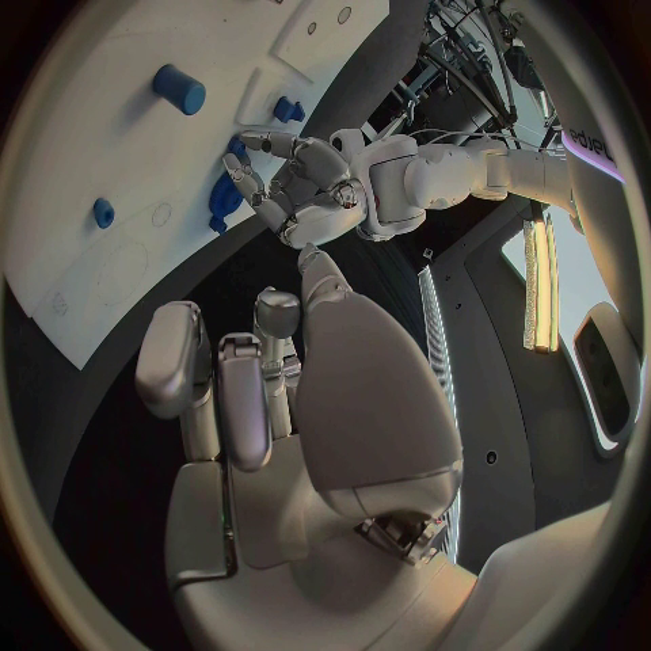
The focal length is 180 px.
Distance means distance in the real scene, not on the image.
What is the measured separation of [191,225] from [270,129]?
14.2cm

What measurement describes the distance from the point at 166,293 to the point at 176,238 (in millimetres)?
88

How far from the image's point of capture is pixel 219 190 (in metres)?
0.179

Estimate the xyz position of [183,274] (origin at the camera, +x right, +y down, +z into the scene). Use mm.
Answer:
(-216, -64, 237)

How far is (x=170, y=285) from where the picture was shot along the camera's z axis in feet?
0.707

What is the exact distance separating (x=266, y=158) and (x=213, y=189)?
10.3 centimetres

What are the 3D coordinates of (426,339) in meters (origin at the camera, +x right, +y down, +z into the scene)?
(1.435, 0.160, 2.229)

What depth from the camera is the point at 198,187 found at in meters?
0.154

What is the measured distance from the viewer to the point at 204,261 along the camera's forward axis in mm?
279

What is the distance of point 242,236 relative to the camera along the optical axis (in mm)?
378

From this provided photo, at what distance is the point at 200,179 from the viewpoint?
147mm

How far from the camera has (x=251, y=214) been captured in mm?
337

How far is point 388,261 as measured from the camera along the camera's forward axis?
2.032 meters

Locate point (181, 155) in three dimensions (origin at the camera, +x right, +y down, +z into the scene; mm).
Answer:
(-121, -118, 104)

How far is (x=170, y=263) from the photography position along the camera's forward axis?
186 millimetres

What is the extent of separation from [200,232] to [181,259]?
1.61 inches

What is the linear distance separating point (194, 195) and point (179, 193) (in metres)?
0.025
